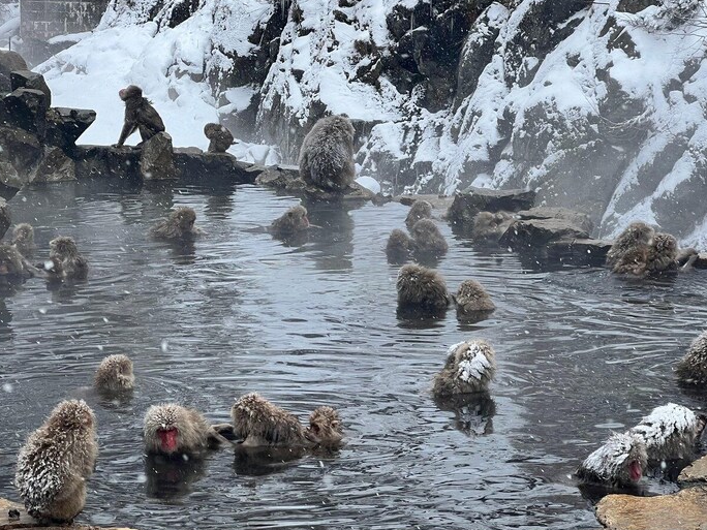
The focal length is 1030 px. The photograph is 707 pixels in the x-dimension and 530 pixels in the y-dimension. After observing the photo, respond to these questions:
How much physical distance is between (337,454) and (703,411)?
8.60ft

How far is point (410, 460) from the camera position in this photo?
20.5 ft

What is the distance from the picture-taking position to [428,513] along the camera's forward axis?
550 cm

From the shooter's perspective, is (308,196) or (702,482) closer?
(702,482)

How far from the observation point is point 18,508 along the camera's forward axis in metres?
5.22

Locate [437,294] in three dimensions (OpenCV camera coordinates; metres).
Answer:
(0.82, 0.29, 10.09)

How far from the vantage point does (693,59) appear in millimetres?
17282

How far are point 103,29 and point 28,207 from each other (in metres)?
17.3

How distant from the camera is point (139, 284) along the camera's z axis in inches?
442

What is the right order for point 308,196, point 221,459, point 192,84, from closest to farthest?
point 221,459 → point 308,196 → point 192,84

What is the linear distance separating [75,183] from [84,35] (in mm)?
16671

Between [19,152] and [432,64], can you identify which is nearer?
[19,152]

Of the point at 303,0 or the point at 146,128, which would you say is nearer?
the point at 146,128

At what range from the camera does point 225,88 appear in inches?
1059

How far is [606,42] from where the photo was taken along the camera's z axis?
18.4 meters

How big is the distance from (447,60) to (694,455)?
17.3 m

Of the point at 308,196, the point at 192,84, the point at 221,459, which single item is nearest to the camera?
the point at 221,459

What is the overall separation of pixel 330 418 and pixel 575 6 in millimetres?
15075

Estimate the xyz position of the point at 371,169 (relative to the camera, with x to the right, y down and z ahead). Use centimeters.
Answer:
(39, -204, 2221)

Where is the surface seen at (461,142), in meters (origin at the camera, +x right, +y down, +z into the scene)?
(2.18, -2.49, 20.93)

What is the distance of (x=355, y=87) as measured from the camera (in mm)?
22954

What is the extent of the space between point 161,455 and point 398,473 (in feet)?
4.72

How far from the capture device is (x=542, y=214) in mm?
14632
